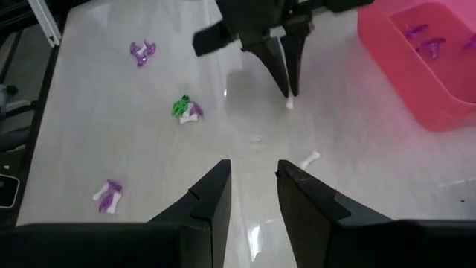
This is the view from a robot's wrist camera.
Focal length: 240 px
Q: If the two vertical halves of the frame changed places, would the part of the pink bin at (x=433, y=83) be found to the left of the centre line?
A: yes
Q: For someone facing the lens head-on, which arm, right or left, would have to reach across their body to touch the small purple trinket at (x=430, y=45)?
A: right
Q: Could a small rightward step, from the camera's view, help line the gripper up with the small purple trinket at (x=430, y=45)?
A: yes
